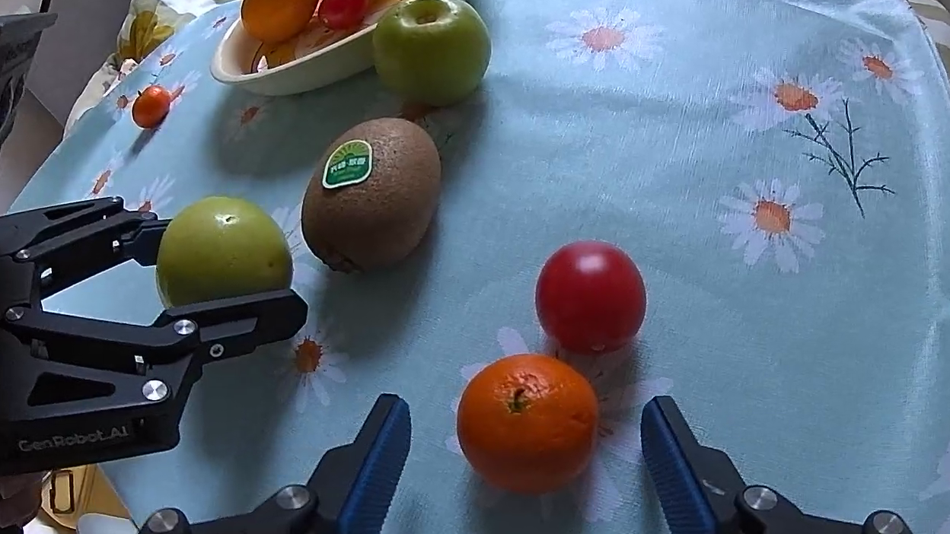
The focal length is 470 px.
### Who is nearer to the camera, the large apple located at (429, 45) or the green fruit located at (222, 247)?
It's the green fruit.

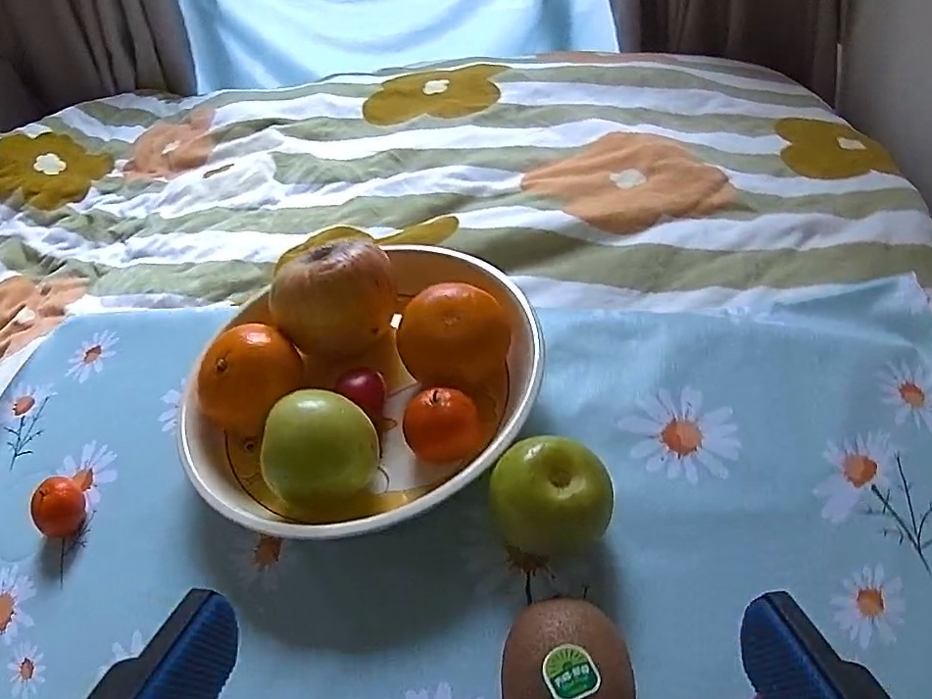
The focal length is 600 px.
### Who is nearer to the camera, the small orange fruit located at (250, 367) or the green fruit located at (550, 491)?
It's the green fruit.

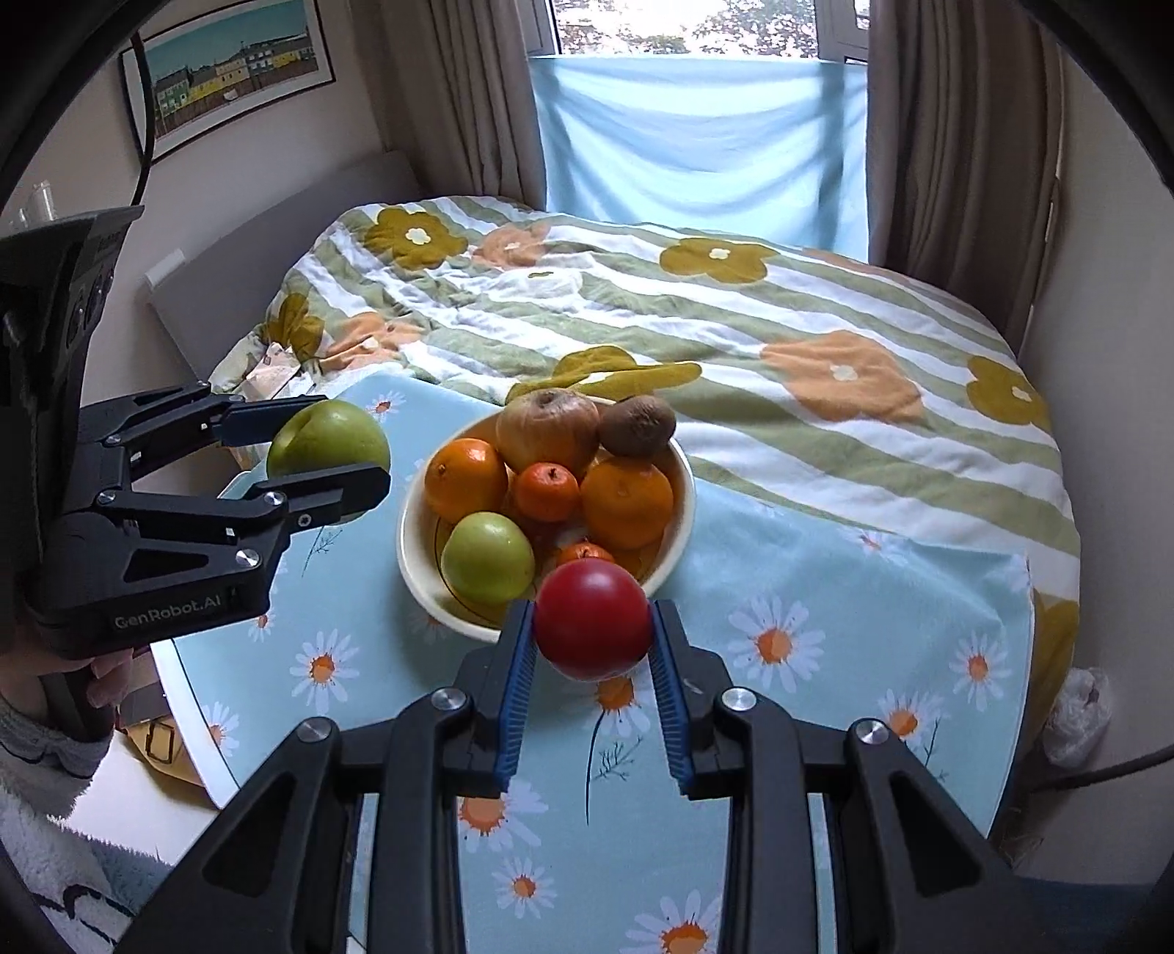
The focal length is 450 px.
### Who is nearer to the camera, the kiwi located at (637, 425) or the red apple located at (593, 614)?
It's the red apple.

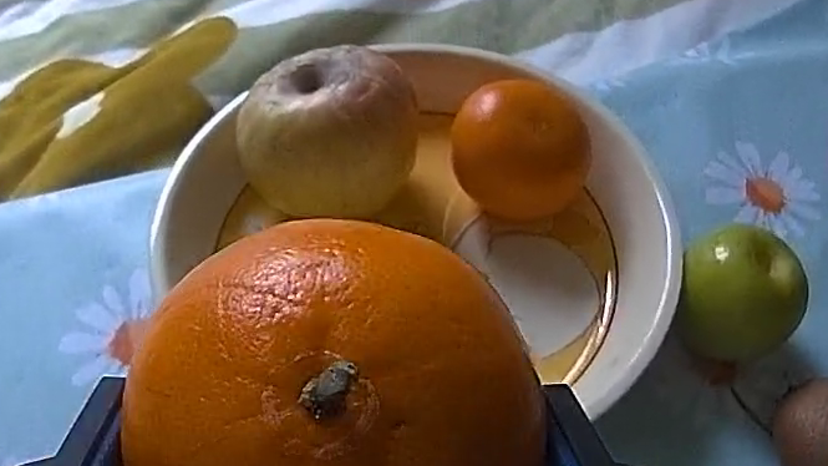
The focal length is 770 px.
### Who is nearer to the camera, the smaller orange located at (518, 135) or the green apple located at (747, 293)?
It's the green apple.

